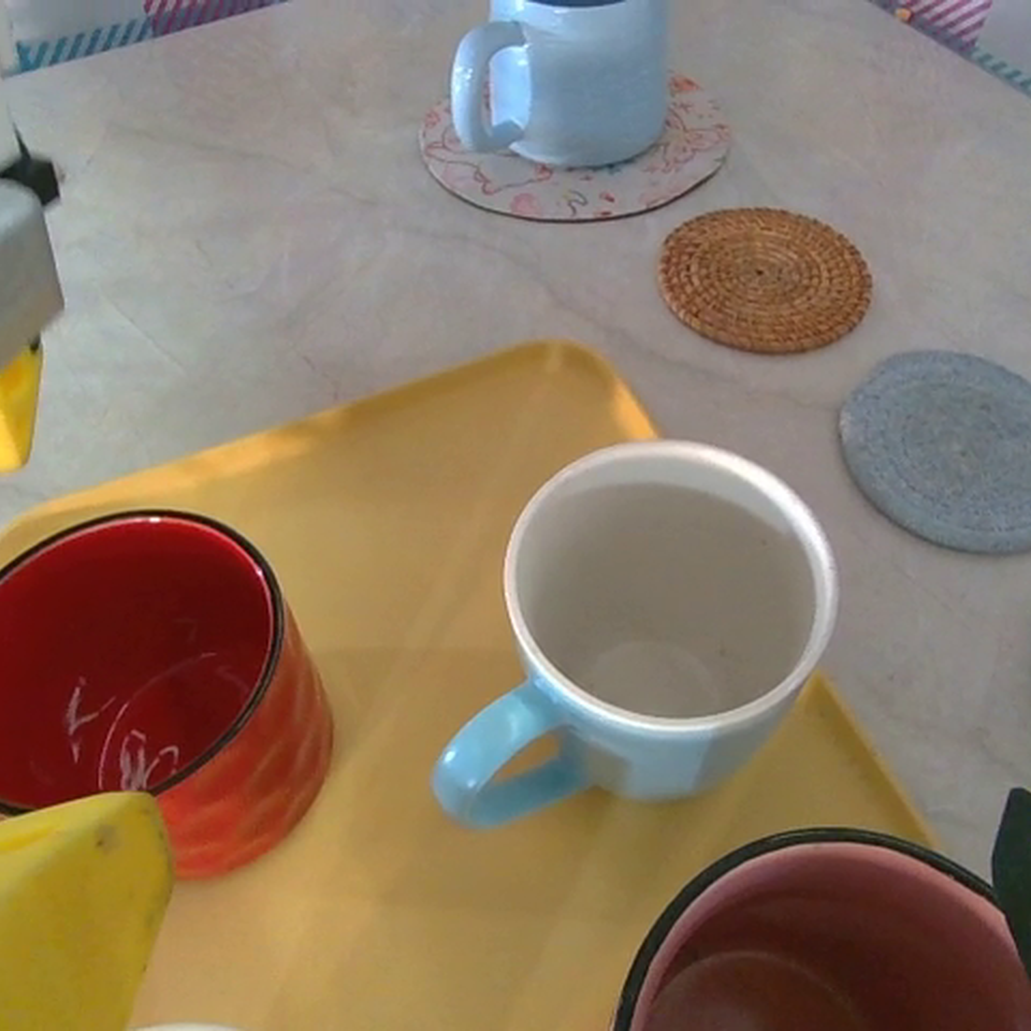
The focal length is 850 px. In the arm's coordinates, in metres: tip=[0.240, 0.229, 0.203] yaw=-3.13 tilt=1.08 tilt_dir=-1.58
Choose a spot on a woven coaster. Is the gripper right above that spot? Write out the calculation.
Woven coaster: pixel (763, 280)
Spot straight below the gripper: (557, 1014)
Offset right in the image ≈ 0.100 m
Offset up in the image ≈ 0.318 m
Image right, in the arm's axes = (cos(yaw), sin(yaw)) = (cos(-3.13), sin(-3.13)) = (-1.000, -0.012)
Image up, in the arm's axes = (-sin(yaw), cos(yaw)) = (0.012, -1.000)
Move = offset right × image right + offset up × image up = 0.100 × (-1.000, -0.012) + 0.318 × (0.012, -1.000) = (-0.096, -0.319) m
New position = tip + move = (0.240, 0.229) + (-0.096, -0.319) = (0.144, -0.090) m
Distance to move = √((-0.096)² + (-0.319)²) = 0.333 m
Lined up (within 0.02 m)? 0.333 ≥ 0.02, so no
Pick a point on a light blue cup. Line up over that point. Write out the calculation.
Light blue cup: pixel (673, 574)
Spot straight below the gripper: (557, 1014)
Offset right in the image ≈ 0.035 m
Offset up in the image ≈ 0.118 m
Image right, in the arm's axes = (cos(yaw), sin(yaw)) = (cos(-3.13), sin(-3.13)) = (-1.000, -0.012)
Image up, in the arm's axes = (-sin(yaw), cos(yaw)) = (0.012, -1.000)
Move = offset right × image right + offset up × image up = 0.035 × (-1.000, -0.012) + 0.118 × (0.012, -1.000) = (-0.034, -0.118) m
New position = tip + move = (0.240, 0.229) + (-0.034, -0.118) = (0.206, 0.111) m
Distance to move = √((-0.034)² + (-0.118)²) = 0.123 m
Already lined up (within 0.02 m)? 0.123 ≥ 0.02, so no
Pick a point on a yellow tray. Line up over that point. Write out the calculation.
Yellow tray: pixel (391, 918)
Spot straight below the gripper: (557, 1014)
Offset right in the image ≈ -0.052 m
Offset up in the image ≈ 0.026 m
Image right, in the arm's axes = (cos(yaw), sin(yaw)) = (cos(-3.13), sin(-3.13)) = (-1.000, -0.012)
Image up, in the arm's axes = (-sin(yaw), cos(yaw)) = (0.012, -1.000)
Move = offset right × image right + offset up × image up = -0.052 × (-1.000, -0.012) + 0.026 × (0.012, -1.000) = (0.052, -0.025) m
New position = tip + move = (0.240, 0.229) + (0.052, -0.025) = (0.292, 0.204) m
Distance to move = √(0.052² + (-0.025)²) = 0.058 m
Already lined up (within 0.02 m)? 0.058 ≥ 0.02, so no
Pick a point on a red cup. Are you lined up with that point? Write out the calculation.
Red cup: pixel (134, 656)
Spot straight below the gripper: (557, 1014)
Offset right in the image ≈ -0.142 m
Offset up in the image ≈ 0.100 m
Image right, in the arm's axes = (cos(yaw), sin(yaw)) = (cos(-3.13), sin(-3.13)) = (-1.000, -0.012)
Image up, in the arm's axes = (-sin(yaw), cos(yaw)) = (0.012, -1.000)
Move = offset right × image right + offset up × image up = -0.142 × (-1.000, -0.012) + 0.100 × (0.012, -1.000) = (0.143, -0.098) m
New position = tip + move = (0.240, 0.229) + (0.143, -0.098) = (0.383, 0.131) m
Distance to move = √(0.143² + (-0.098)²) = 0.173 m
Lined up (within 0.02 m)? 0.173 ≥ 0.02, so no
